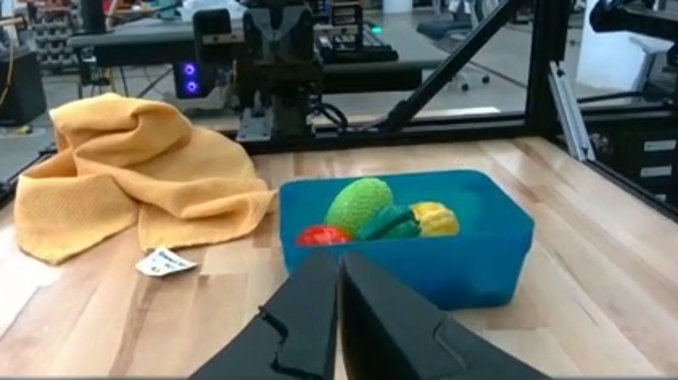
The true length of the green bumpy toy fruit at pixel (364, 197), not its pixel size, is 0.059 m.
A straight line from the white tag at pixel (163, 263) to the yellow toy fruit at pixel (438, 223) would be 0.260 m long.
